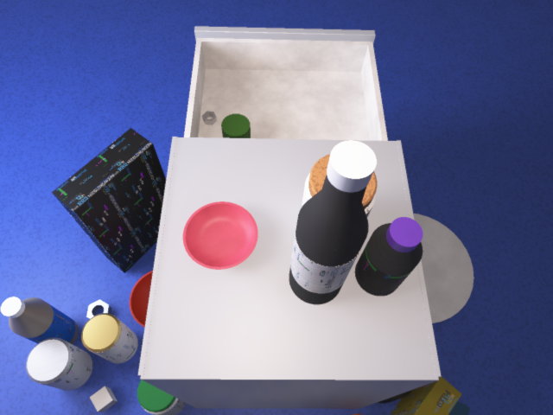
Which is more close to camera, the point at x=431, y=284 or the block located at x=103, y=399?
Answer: the block located at x=103, y=399
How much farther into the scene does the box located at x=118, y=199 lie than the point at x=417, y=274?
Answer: 25.2 cm
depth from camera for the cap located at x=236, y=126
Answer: 64.6 cm
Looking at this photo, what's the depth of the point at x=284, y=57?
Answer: 71.8 cm
